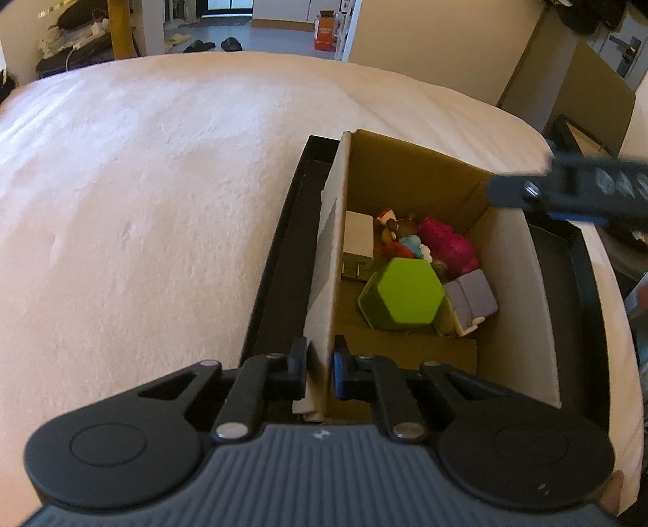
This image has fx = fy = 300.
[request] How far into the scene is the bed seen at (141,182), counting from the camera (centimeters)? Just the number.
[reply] 29.6
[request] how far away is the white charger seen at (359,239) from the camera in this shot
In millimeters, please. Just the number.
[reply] 250
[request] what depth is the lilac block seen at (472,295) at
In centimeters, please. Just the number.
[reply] 22.0
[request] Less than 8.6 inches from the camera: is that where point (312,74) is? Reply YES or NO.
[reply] NO
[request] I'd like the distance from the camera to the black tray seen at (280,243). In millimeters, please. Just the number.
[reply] 262
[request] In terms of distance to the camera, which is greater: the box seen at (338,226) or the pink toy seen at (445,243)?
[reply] pink toy
